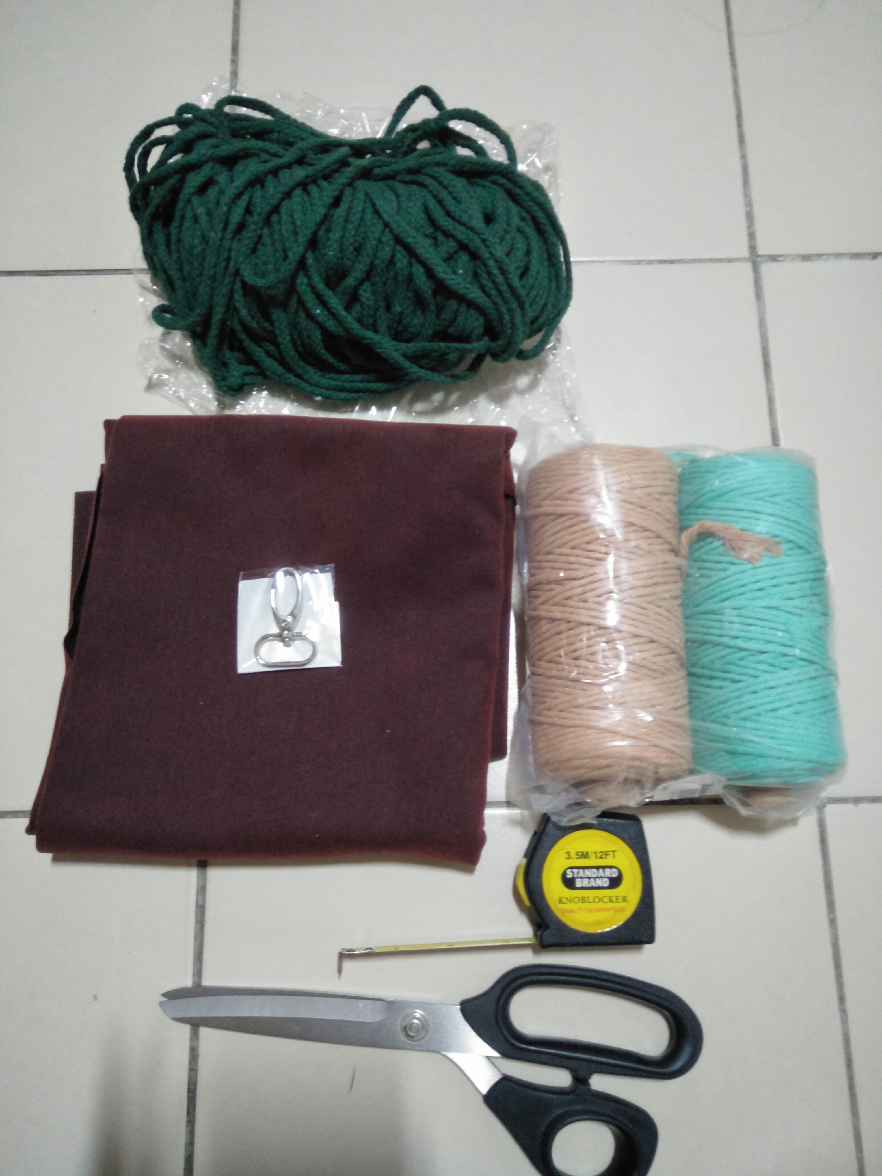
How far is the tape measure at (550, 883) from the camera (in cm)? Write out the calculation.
Edges: (338, 952), (654, 922)
Physical size ≈ 14.7 cm
Size in the image = √((654 - 338)² + (952 - 922)²) = 317 px
Focal length ≈ 680 px
Distance = focal length × physical size / size in the image = 680 × 14.7 / 317 = 31.5 cm
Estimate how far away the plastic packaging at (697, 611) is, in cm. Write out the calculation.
Edges: (589, 446), (589, 820)
Physical size ≈ 17.5 cm
Size in the image = 820 - 446 = 374 px
Distance = focal length × physical size / size in the image = 680 × 17.5 / 374 = 31.8 cm
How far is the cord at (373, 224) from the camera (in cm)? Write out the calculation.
Edges: (143, 243), (568, 243)
Physical size ≈ 22.8 cm
Size in the image = 568 - 143 = 425 px
Distance = focal length × physical size / size in the image = 680 × 22.8 / 425 = 36.5 cm
